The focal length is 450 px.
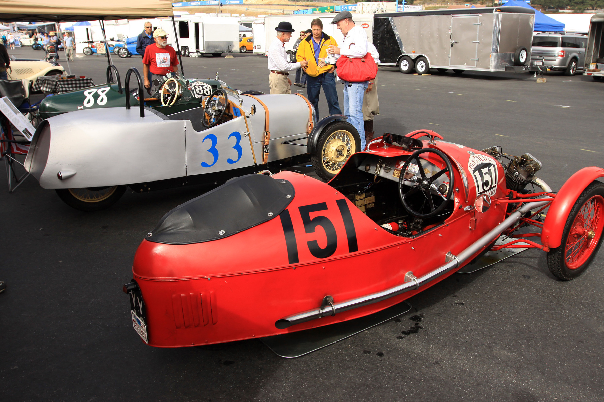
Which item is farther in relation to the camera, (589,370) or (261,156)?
(261,156)

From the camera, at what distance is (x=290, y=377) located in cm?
269

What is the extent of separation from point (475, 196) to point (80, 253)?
3.54 meters

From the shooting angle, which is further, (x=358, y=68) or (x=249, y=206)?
(x=358, y=68)

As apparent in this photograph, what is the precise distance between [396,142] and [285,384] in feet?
6.99

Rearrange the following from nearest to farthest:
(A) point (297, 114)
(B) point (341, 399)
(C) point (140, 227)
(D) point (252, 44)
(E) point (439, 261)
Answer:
(B) point (341, 399)
(E) point (439, 261)
(C) point (140, 227)
(A) point (297, 114)
(D) point (252, 44)

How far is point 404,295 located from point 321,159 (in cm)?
291

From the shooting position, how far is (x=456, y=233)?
11.0 feet

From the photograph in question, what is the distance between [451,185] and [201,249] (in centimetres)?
187

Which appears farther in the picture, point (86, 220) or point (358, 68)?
point (358, 68)

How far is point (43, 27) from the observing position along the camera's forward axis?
52.2m

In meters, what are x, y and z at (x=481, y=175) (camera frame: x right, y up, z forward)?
(1.42, 0.20, 3.52)

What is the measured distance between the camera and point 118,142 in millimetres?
4602

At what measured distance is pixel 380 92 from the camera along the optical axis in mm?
14210

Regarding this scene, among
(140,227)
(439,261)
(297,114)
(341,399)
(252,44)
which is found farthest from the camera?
(252,44)

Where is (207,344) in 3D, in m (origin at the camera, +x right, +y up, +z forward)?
(-0.55, -0.83, 2.64)

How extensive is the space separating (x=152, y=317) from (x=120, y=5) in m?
8.83

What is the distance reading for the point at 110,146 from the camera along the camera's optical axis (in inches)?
180

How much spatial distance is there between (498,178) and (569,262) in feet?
3.00

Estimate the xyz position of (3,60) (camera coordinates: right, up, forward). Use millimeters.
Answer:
(-7124, 3372, 10922)

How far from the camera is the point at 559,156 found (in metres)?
7.08

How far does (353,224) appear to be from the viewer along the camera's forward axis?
2.86 meters

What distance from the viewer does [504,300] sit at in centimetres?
346
